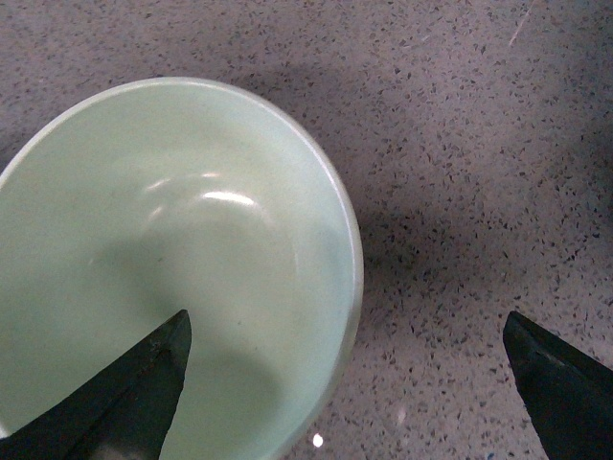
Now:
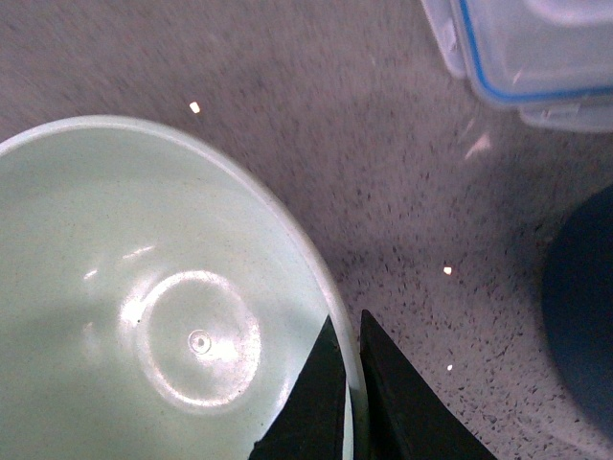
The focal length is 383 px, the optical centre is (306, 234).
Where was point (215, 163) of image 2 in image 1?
moved
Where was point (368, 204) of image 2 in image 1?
[409, 84]
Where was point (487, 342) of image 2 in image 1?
[555, 243]
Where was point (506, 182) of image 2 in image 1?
[587, 50]
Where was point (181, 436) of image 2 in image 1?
hidden
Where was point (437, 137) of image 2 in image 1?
[497, 0]
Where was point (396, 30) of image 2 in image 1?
out of view
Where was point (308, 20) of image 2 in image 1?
out of view
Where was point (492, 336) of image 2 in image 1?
[562, 236]
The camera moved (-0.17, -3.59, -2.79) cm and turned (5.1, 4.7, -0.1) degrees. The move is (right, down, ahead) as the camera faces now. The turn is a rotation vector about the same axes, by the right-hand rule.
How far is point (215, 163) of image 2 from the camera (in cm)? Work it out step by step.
Same point in image 1: it moved, so can't triangulate
Depth by eye ≈ 8.1 cm
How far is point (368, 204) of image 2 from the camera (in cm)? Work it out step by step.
Same point in image 1: (409, 84)
Lens distortion: small
Corrected for the turn = (409, 84) rotated by (-5.1, -4.7, 0.1) degrees = (374, 125)
Shift in y = 125 − 204 = -79 px
Pixels from centre = 125 − 234 = -109 px
Depth = (focal length × move down − pixels from centre × move ahead) ÷ shift = (383 × (-3.59) − (-109) × (-2.79)) ÷ (-79) = (-1374.97 − 304.11) ÷ (-79) = -1679.08 ÷ (-79) = 21.3 cm
